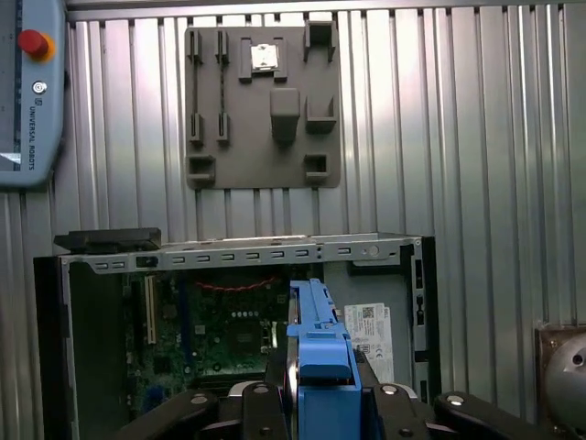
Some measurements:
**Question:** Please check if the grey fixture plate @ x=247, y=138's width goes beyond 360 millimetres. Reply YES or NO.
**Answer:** NO

